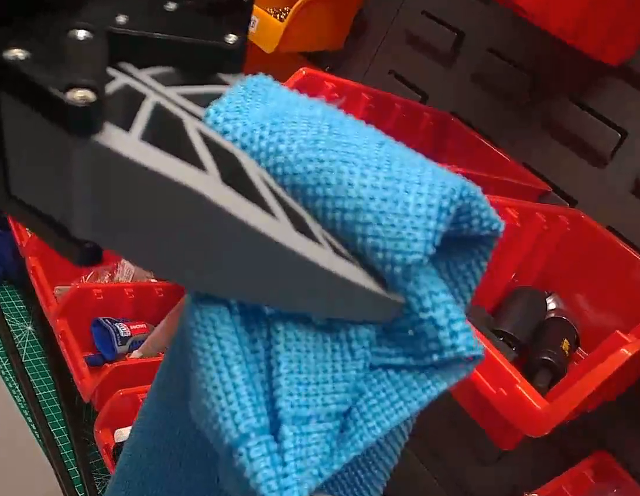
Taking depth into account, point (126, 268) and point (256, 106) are 50.8 cm apart.
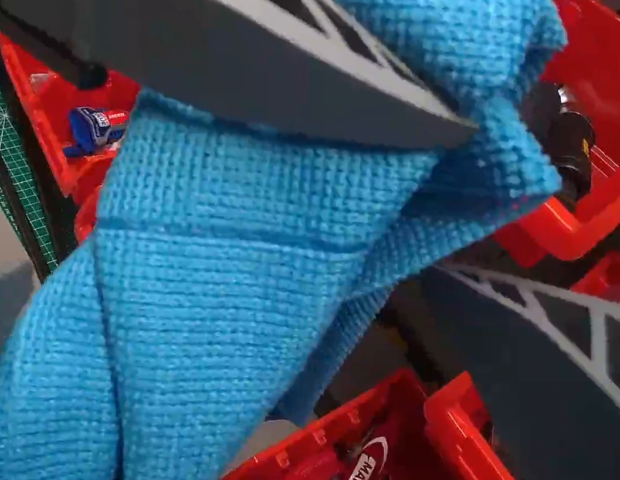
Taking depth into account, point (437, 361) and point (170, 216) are 37.7 cm apart.
